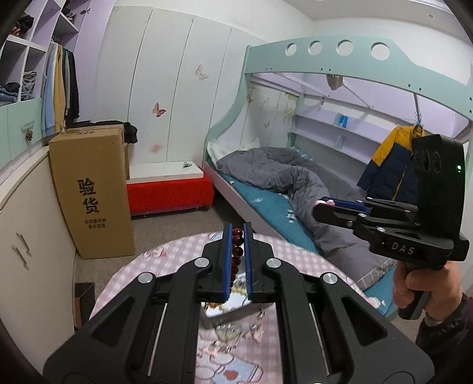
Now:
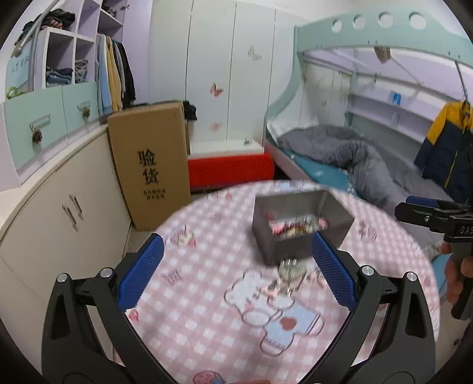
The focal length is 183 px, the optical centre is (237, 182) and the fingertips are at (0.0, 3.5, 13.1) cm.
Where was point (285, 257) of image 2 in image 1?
[221, 322]
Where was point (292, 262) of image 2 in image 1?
[227, 326]
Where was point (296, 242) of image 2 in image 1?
[229, 312]
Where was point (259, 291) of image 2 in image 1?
[201, 351]
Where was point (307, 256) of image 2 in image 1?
[242, 317]
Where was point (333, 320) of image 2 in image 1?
[270, 369]
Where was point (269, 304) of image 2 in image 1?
[212, 361]
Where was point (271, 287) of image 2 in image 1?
[210, 348]
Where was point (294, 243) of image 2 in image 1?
[226, 314]
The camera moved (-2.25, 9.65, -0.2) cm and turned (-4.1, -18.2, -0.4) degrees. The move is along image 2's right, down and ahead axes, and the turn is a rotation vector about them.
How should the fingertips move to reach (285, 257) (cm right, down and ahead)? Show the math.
In image 1: (221, 322)
Lens distortion: too large to triangulate
Estimated depth ~ 23.5 cm
Right of the camera ~ 6.7 cm
Down from the camera ~ 10.5 cm
Offset = (right, down, depth) - fingertips = (6.7, 10.5, 23.5) - (0.0, 3.5, 13.1) = (6.7, 7.0, 10.4) cm
Between the fingers? no
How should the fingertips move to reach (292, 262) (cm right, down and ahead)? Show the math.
In image 1: (227, 326)
Lens distortion: too large to triangulate
Estimated depth ~ 23.8 cm
Right of the camera ~ 7.9 cm
Down from the camera ~ 11.6 cm
Offset = (right, down, depth) - fingertips = (7.9, 11.6, 23.8) - (0.0, 3.5, 13.1) = (7.9, 8.1, 10.7) cm
Between the fingers? no
